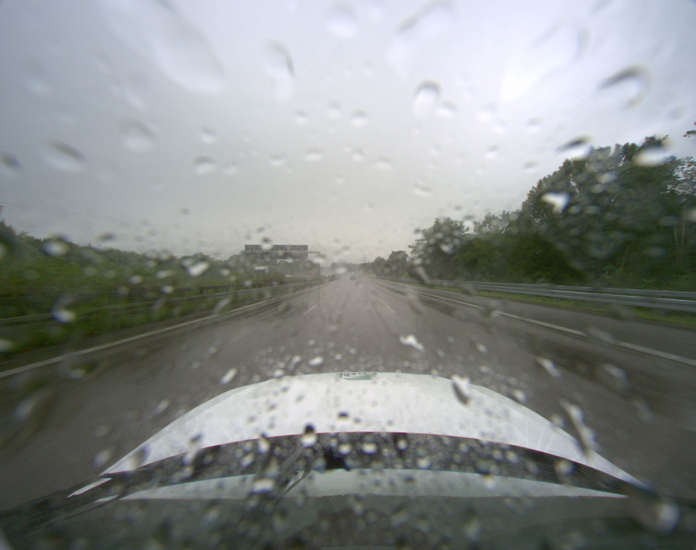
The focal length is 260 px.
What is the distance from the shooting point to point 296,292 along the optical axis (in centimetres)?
2464

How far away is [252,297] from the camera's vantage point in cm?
1715

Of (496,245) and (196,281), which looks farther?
(496,245)

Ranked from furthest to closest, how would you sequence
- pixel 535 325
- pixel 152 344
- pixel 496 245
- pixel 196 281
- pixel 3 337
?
1. pixel 496 245
2. pixel 196 281
3. pixel 152 344
4. pixel 535 325
5. pixel 3 337

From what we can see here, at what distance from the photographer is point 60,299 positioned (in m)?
6.76

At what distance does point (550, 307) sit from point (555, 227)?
19852mm

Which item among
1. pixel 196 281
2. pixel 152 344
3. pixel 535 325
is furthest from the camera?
pixel 196 281

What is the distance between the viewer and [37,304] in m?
5.98

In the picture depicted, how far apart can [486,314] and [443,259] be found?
51.4 metres

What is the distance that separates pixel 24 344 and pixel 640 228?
102 ft

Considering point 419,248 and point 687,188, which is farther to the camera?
point 419,248

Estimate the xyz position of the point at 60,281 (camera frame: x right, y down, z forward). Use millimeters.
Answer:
(-7291, 186, 6491)

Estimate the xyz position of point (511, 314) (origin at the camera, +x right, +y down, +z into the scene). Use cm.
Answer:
(590, 149, 969)

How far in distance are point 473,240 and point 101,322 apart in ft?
209

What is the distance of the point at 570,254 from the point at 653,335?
1133 inches

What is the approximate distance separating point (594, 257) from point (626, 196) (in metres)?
6.99

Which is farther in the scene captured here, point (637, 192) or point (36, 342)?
point (637, 192)

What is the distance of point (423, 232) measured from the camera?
66389 millimetres

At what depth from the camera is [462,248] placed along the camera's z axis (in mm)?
54245

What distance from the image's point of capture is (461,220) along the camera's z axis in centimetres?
6296

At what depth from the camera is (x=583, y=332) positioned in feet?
21.4

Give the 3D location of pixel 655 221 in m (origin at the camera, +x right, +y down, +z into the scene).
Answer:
(26.67, -4.46, 22.93)

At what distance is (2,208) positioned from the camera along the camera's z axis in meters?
28.1
